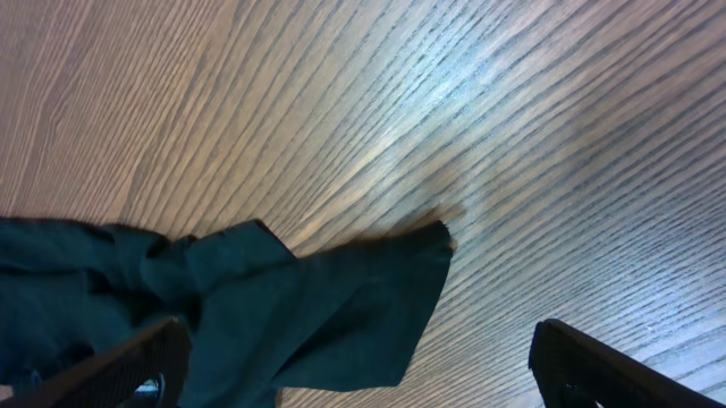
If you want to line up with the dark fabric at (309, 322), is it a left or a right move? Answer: Left.
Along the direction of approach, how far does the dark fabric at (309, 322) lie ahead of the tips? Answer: Around 10.6 centimetres.
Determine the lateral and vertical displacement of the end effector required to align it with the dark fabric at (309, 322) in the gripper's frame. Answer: Left by 3.2 centimetres; down by 9.2 centimetres.
